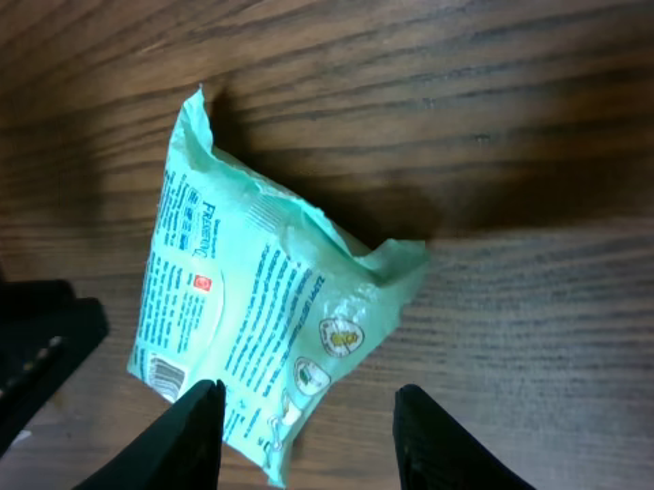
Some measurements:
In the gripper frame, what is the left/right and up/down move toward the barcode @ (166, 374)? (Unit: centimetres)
5 cm left; 4 cm down
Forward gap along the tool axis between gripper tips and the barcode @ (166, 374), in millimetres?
50 mm
